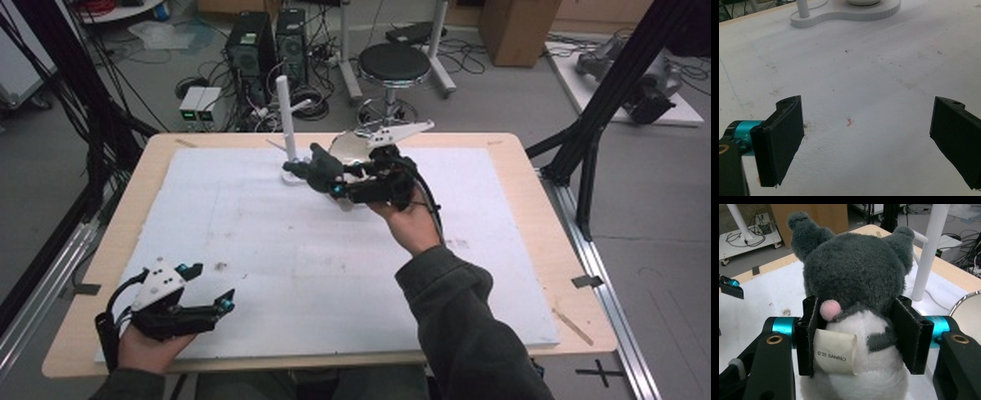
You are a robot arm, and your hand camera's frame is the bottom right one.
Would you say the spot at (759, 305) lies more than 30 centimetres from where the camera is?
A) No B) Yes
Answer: B
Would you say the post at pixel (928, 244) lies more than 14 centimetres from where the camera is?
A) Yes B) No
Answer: A
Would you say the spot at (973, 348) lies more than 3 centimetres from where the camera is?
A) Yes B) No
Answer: A
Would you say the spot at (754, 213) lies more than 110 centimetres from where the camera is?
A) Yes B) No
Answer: A
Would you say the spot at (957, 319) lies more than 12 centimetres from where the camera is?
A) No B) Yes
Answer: B
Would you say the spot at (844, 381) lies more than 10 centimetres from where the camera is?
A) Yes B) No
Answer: B
